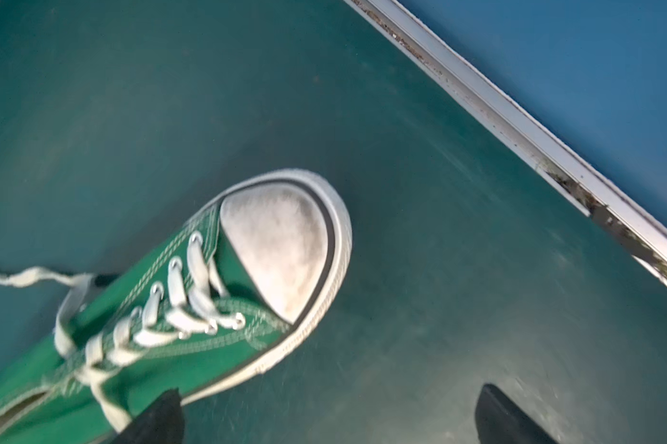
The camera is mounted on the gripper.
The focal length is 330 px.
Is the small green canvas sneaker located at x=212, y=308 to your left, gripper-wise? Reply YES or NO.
YES
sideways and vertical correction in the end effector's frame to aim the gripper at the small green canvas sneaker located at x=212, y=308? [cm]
Left by 5.4 cm; down by 2.4 cm
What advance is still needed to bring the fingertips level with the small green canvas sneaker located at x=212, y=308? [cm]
Roughly 6.7 cm
